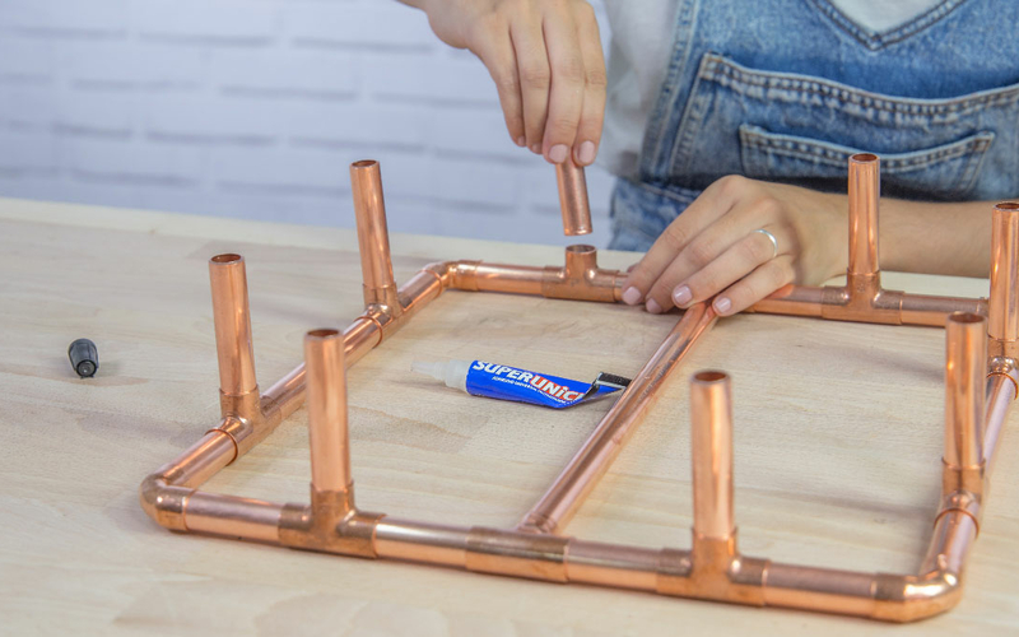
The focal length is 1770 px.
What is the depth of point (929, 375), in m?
0.746
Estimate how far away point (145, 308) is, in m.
0.857
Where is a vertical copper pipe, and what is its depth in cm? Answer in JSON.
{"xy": [617, 426], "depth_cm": 68.3}
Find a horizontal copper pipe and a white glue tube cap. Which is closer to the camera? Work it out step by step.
Horizontal copper pipe: at (620, 563), depth ~ 59.9 cm
White glue tube cap: at (445, 372), depth ~ 74.8 cm
Depths: 59.9 < 74.8
Answer: horizontal copper pipe
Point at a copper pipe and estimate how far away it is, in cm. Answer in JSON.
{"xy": [884, 301], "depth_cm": 79.9}
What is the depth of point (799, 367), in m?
0.756
